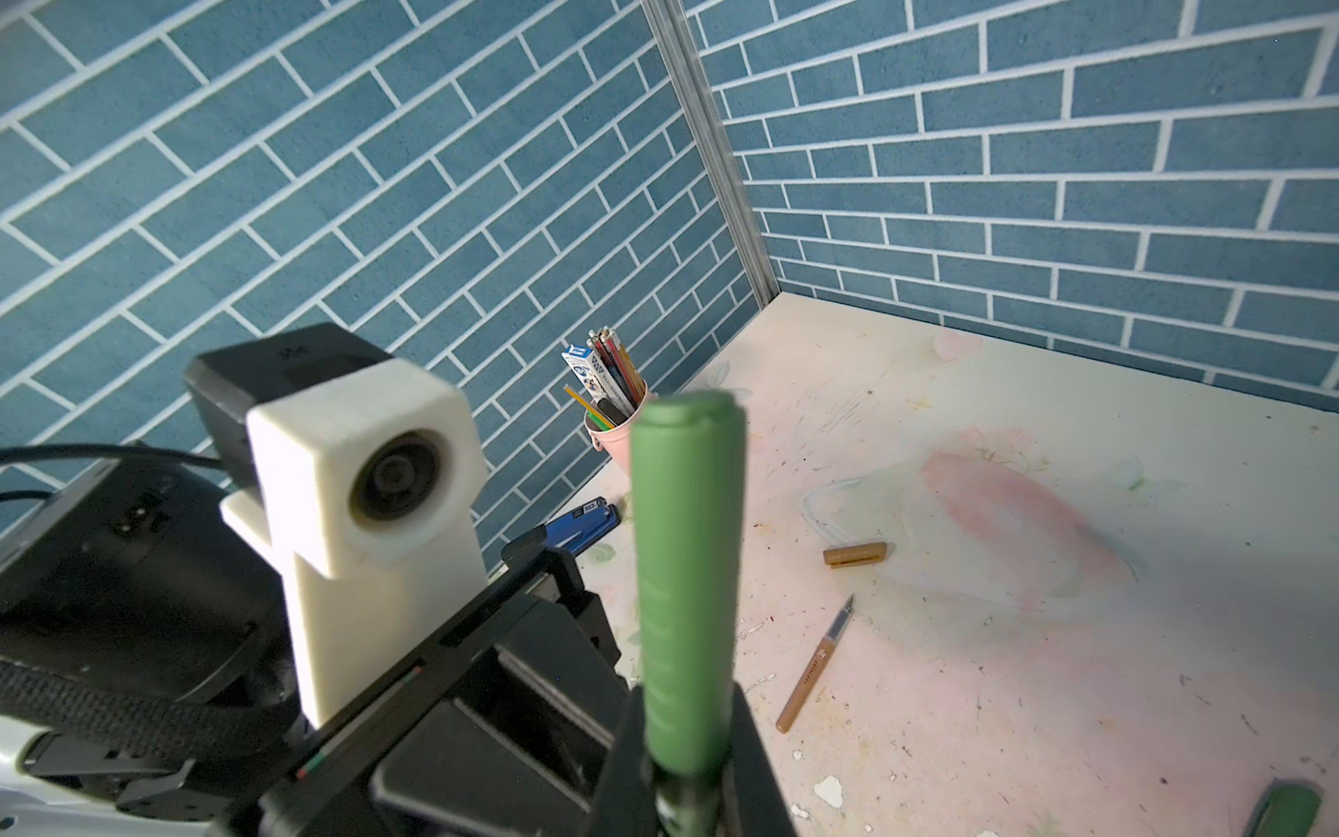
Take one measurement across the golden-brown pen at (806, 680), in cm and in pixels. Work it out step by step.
True span ≈ 12.1 cm
Opposite edges: (779, 729), (853, 600)
Apparent span = √((853 − 779)² + (729 − 600)²) = 149 px
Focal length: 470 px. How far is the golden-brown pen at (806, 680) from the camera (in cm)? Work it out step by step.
Distance = focal length × true span / apparent span = 470 × 12.1 / 149 = 38.2 cm
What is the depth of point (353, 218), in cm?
49.9
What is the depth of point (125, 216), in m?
0.414
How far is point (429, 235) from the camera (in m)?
0.542
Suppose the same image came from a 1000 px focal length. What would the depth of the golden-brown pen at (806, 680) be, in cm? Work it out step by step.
Distance = focal length × true span / apparent span = 1000 × 12.1 / 149 = 81.2 cm
